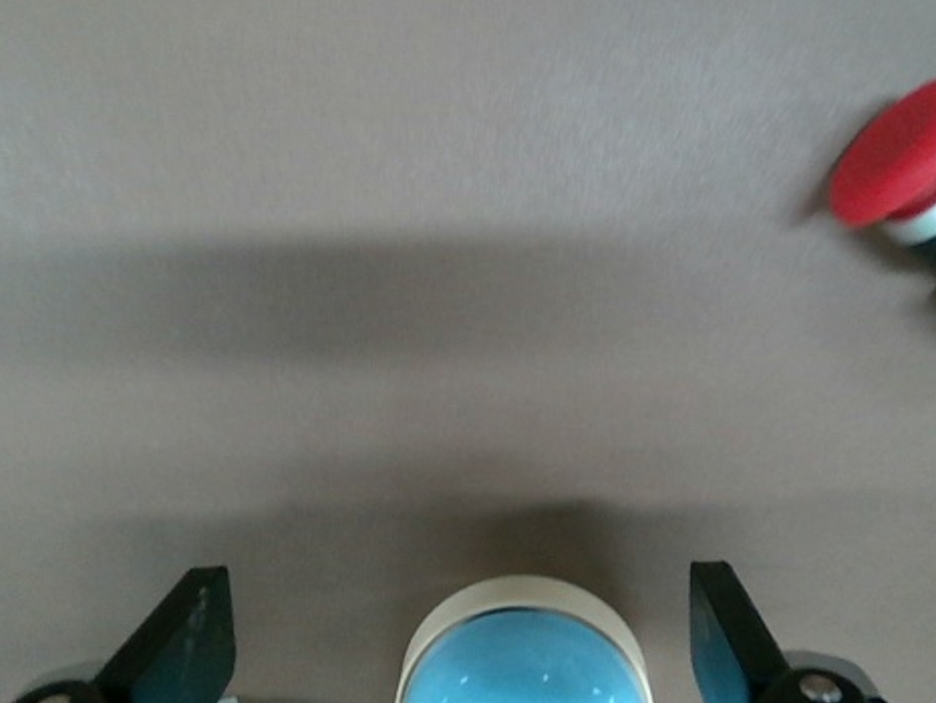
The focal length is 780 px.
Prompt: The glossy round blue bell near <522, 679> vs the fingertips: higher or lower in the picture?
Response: lower

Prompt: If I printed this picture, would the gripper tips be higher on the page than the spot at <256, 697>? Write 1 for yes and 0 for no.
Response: 1

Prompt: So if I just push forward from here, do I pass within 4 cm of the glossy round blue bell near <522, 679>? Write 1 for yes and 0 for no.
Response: 1

